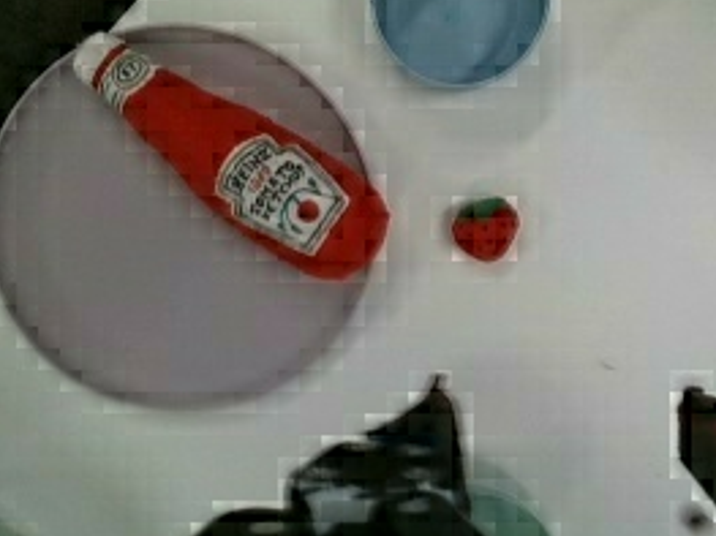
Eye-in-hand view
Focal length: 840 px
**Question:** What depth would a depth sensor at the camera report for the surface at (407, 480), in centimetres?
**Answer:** 12.1 centimetres

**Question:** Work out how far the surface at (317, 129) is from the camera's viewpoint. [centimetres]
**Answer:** 53.7 centimetres

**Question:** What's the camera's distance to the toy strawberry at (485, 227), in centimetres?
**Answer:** 51.4 centimetres

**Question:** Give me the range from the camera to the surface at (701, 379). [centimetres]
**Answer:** 50.8 centimetres

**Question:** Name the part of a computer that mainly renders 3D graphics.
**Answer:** The graphics processor (GPU)

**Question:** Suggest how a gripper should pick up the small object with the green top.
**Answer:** Gently, from both sides

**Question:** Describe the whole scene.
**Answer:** A red ketchup bottle, which looks like a soft toy, lies across a round, greyish plate on a white surface. To its right are a small red strawberry with a green top and, at the top edge, part of a blue bowl. Dark gripper parts show along the bottom and right edges, with part of a green object behind them.

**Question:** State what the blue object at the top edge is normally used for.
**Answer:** A bowl like that is normally used for holding food.

